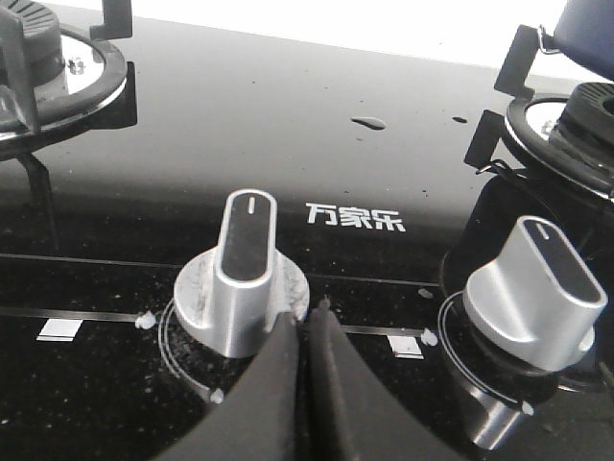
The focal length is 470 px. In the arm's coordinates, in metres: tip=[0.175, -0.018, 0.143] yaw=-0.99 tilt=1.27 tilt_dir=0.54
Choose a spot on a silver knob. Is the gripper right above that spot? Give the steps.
Silver knob: pixel (245, 279)
Spot straight below the gripper: (284, 423)
Gap right in the image ≈ -0.017 m
Gap up in the image ≈ 0.017 m
Image right, in the arm's axes = (cos(yaw), sin(yaw)) = (cos(-0.99), sin(-0.99)) = (0.549, -0.836)
Image up, in the arm's axes = (-sin(yaw), cos(yaw)) = (0.836, 0.549)
Move = gap right · image right + gap up · image up = -0.017 · (0.549, -0.836) + 0.017 · (0.836, 0.549) = (0.005, 0.024) m
New position = tip + move = (0.175, -0.018) + (0.005, 0.024) = (0.180, 0.006) m
Distance to move = √(0.005² + 0.024²) = 0.025 m
Lined up (within 0.02 m)? 0.025 ≥ 0.02, so no
